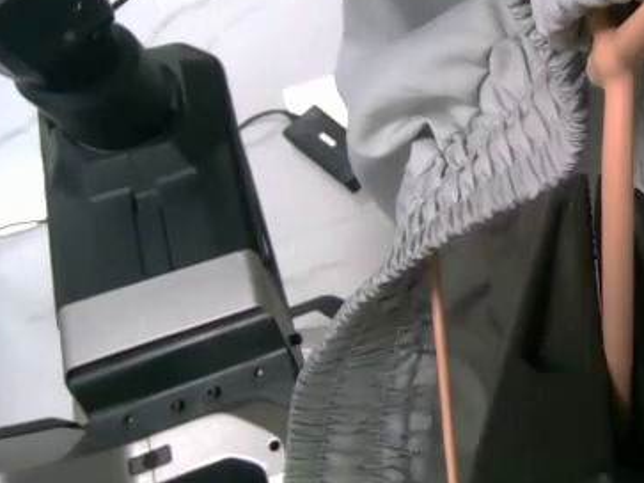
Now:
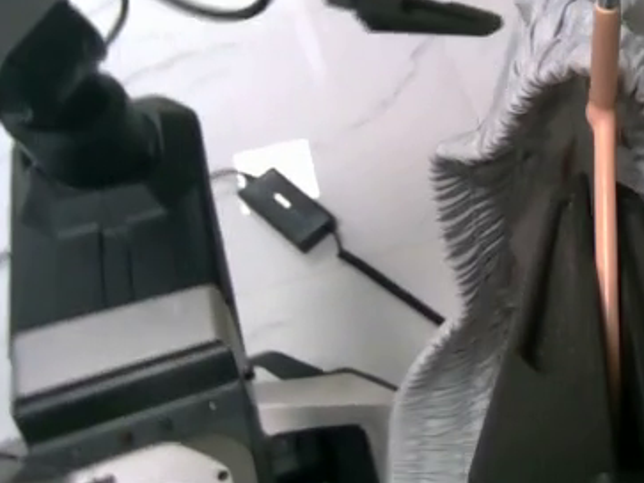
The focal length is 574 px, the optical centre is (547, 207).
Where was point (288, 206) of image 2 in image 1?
[333, 145]
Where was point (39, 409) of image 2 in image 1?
[91, 379]
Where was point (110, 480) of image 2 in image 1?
[167, 450]
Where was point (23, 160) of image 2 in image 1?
[48, 123]
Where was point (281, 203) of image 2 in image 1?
[326, 142]
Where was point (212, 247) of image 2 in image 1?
[245, 205]
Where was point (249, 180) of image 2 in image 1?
[292, 119]
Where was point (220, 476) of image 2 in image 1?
[272, 446]
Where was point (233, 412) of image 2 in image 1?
[280, 377]
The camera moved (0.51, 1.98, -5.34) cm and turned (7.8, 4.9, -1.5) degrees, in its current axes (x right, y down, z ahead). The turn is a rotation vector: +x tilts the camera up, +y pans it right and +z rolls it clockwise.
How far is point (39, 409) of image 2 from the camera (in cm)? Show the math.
Match in image 1: (91, 379)
Lens distortion: too large to triangulate
Estimated depth ≈ 40.4 cm
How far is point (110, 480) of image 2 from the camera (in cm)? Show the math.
Match in image 1: (167, 450)
Lens distortion: too large to triangulate
Estimated depth ≈ 39.7 cm
